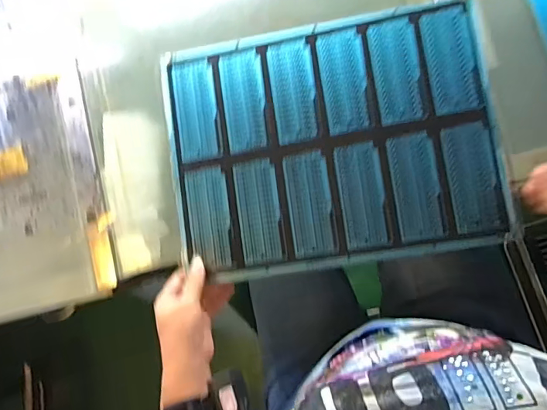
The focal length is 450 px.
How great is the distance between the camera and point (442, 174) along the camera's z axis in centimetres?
51.6

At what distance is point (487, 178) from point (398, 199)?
0.340ft

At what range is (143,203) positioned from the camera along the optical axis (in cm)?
59.5

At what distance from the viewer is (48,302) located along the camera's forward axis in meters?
0.600

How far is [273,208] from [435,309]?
26.8cm

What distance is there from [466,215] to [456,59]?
18.8 cm

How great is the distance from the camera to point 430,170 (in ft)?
1.700

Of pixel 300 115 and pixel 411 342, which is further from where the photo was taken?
pixel 300 115

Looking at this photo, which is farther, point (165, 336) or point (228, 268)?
point (228, 268)

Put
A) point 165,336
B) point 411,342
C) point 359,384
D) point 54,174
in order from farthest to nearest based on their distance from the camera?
point 54,174
point 165,336
point 411,342
point 359,384

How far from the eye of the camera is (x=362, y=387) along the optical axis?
0.976 ft

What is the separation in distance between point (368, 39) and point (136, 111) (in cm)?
31.3

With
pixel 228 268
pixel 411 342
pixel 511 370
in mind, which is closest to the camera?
pixel 511 370

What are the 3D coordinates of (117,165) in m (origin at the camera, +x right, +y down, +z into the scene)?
(-0.203, -0.052, 0.608)

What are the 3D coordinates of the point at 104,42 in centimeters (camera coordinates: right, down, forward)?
(-22.5, -21.9, 63.0)

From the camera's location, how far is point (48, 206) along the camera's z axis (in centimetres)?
61.3

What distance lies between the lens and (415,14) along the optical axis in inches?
21.29

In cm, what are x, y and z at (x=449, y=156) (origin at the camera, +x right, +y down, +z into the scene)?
(20.8, -5.7, 51.6)

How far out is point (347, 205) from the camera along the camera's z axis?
537 mm

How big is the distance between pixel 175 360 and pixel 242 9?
0.450m

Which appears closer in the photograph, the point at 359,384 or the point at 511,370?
the point at 511,370

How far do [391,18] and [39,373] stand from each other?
4.405 ft

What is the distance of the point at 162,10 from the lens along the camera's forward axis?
630mm
